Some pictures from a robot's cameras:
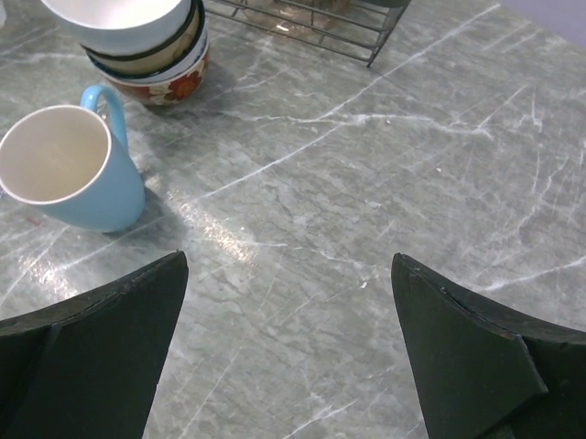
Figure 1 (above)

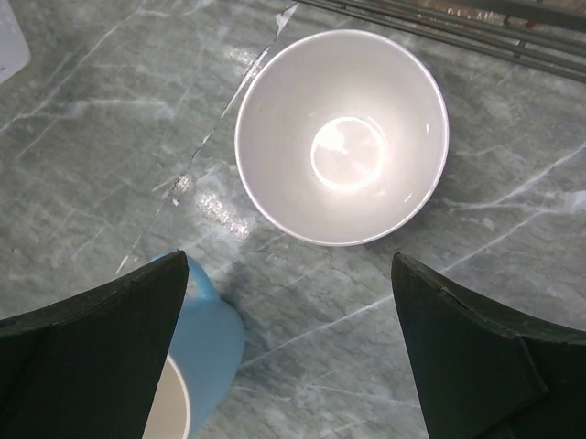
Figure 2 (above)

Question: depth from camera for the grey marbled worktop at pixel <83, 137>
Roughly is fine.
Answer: ~304 mm

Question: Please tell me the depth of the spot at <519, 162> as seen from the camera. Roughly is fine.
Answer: ~230 mm

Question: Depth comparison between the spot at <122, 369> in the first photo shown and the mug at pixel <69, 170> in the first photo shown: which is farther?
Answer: the mug at pixel <69, 170> in the first photo shown

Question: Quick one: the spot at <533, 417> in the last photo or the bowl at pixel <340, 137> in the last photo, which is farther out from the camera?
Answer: the bowl at pixel <340, 137> in the last photo

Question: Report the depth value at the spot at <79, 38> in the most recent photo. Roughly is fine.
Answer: ~299 mm

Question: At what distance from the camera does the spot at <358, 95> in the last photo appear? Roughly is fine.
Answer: ~227 mm

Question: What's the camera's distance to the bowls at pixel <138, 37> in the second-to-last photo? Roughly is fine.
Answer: ~281 mm

